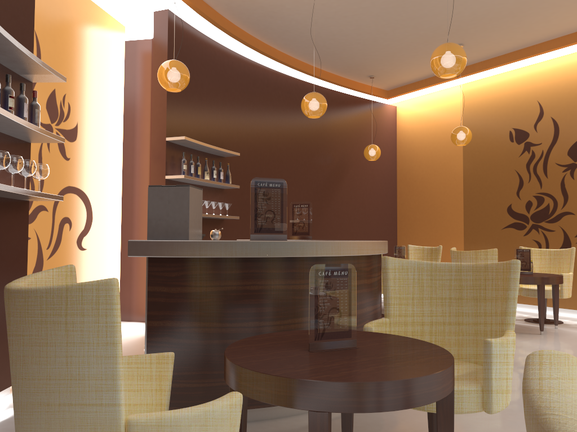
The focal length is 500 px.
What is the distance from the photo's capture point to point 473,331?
8.73 feet

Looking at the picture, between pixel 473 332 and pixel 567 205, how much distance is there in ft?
18.7

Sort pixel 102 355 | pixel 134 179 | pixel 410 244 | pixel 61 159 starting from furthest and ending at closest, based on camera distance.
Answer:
pixel 410 244, pixel 134 179, pixel 61 159, pixel 102 355

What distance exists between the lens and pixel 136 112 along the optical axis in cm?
674

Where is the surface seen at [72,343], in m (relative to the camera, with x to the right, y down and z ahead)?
(-0.51, 0.30, 1.19)

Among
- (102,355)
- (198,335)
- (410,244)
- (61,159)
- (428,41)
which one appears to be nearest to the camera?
(102,355)

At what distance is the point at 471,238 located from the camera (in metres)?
8.64

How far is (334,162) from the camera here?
897cm

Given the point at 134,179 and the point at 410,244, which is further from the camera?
the point at 410,244

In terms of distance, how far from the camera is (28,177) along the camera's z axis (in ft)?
11.8

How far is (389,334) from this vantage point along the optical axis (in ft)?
7.43

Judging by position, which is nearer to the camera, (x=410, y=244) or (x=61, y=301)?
(x=61, y=301)

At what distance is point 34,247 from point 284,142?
4.34 m

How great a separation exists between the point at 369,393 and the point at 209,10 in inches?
226

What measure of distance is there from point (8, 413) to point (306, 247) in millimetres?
2147

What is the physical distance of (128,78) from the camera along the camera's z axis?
6.78 meters

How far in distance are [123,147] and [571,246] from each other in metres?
6.54

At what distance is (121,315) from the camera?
664 centimetres

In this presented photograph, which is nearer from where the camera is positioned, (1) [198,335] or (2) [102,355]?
(2) [102,355]

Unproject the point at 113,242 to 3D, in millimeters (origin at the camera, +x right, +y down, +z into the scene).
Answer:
(-2126, 318, 6072)

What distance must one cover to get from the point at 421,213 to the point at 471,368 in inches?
284

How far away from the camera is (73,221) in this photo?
533 cm

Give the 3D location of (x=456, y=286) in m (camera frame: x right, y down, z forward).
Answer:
(0.93, 0.39, 2.76)
